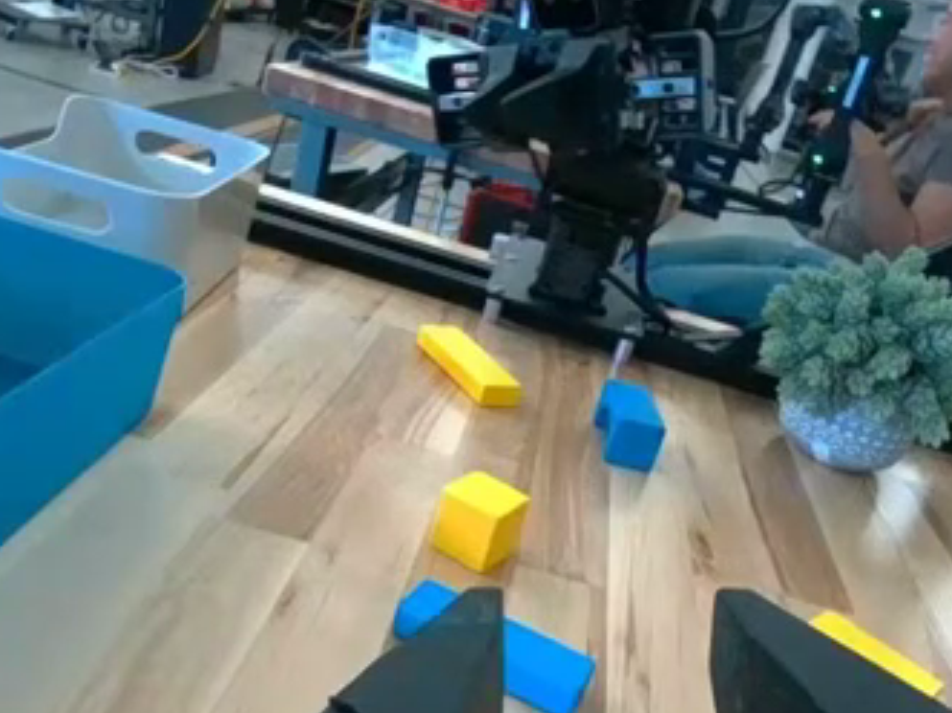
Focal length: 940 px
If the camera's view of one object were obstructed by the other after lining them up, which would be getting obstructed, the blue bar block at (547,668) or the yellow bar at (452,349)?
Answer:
the yellow bar
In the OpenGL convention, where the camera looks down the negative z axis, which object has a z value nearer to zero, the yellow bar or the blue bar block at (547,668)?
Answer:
the blue bar block
